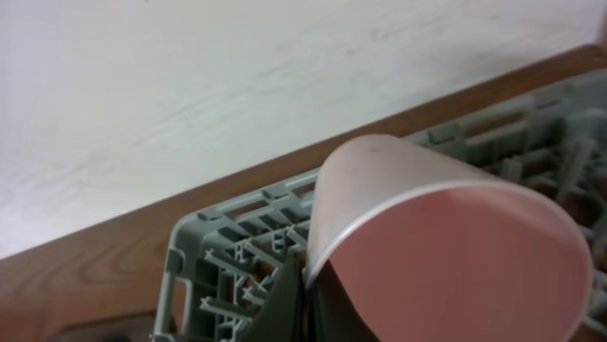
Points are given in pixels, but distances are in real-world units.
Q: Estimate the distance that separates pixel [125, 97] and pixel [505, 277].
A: around 44.2 centimeters
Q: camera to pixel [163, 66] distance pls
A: around 37.0 centimeters
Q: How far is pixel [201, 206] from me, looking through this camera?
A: around 53.4 centimeters
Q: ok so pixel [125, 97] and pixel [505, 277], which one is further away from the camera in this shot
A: pixel [125, 97]
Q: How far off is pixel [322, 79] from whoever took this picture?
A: around 40.0 centimeters
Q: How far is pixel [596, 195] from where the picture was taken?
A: around 28.4 centimeters
